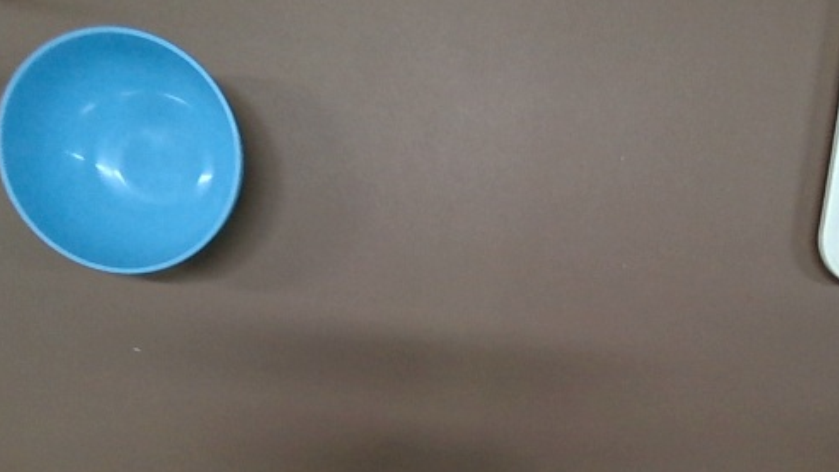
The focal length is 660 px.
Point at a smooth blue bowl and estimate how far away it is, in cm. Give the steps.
Location: (118, 137)
Opposite edges: (36, 232), (200, 68)
Apparent size = √((200 − 36)² + (232 − 68)²) = 232 px
Physical size ≈ 13.2 cm
Distance from the camera = focal length × physical size ÷ apparent size = 660 × 13.2 ÷ 232 = 37.6 cm
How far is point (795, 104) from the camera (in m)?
0.428
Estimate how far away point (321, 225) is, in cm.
42.9
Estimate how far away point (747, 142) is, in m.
0.431
